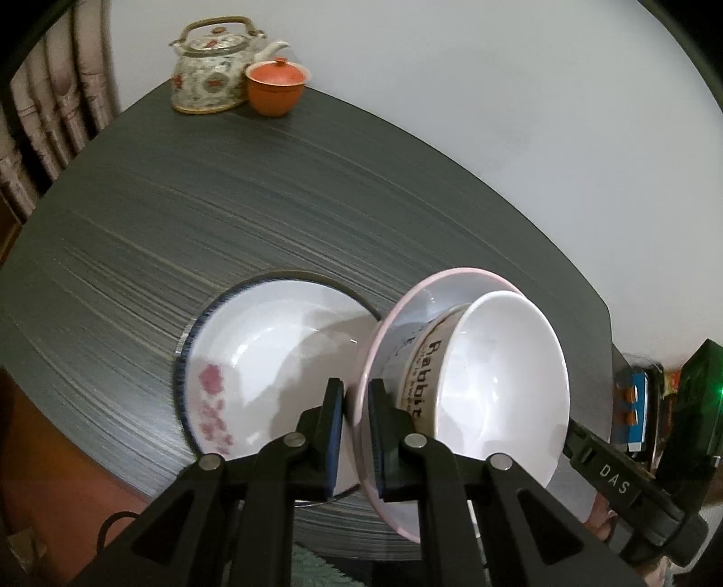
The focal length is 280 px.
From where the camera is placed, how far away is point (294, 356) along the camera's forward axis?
8.01 inches

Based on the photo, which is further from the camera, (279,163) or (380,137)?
(380,137)

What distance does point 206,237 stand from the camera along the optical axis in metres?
0.220

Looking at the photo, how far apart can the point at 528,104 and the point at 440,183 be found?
20.1 cm

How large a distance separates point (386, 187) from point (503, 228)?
0.666 feet

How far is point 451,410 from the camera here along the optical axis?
6.17 inches

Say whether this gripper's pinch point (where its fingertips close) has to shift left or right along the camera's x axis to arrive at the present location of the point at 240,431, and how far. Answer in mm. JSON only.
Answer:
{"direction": "left", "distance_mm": 89}

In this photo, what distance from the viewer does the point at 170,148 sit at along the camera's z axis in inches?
8.76

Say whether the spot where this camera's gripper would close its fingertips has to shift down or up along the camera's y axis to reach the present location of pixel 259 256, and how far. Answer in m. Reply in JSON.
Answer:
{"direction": "up", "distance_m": 0.082}

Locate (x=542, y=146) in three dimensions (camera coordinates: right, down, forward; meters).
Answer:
(0.287, -0.259, 0.315)

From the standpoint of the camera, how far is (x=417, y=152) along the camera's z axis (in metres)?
0.355

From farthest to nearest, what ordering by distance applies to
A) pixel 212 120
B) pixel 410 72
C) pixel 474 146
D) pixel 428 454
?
pixel 474 146 > pixel 410 72 > pixel 212 120 > pixel 428 454

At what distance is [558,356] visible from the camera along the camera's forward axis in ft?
0.446

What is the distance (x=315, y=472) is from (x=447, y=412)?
112 millimetres

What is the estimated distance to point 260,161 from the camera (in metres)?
0.260

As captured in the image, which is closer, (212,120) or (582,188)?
(212,120)

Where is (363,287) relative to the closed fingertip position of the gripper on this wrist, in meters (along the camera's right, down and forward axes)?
(0.001, -0.055, 0.130)

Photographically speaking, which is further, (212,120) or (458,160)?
(458,160)

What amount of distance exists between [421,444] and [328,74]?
0.500 metres

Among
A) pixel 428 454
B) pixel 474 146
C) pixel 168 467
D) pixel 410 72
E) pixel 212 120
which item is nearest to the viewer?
pixel 428 454

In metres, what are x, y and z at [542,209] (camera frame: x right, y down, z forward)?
(0.334, -0.185, 0.414)

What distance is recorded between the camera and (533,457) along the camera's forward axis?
5.11 inches

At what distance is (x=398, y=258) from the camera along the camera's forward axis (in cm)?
28.4

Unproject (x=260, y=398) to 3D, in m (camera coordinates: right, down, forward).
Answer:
(-0.074, 0.066, 0.186)

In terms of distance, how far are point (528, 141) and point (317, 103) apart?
0.331m

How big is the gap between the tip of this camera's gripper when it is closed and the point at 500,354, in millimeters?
87

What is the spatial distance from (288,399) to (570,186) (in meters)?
0.524
